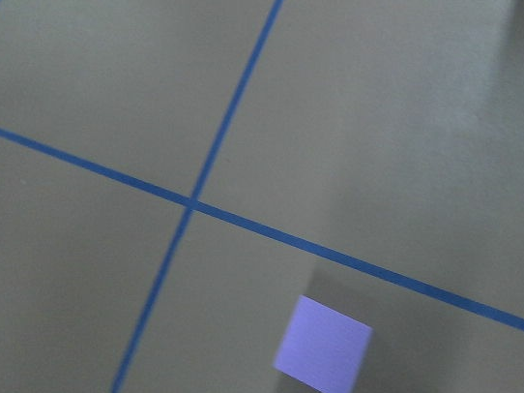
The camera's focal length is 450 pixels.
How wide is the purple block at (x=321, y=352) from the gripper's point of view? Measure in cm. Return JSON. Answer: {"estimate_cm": 6.2}
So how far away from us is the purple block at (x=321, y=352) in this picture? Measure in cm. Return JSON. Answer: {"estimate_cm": 35.0}
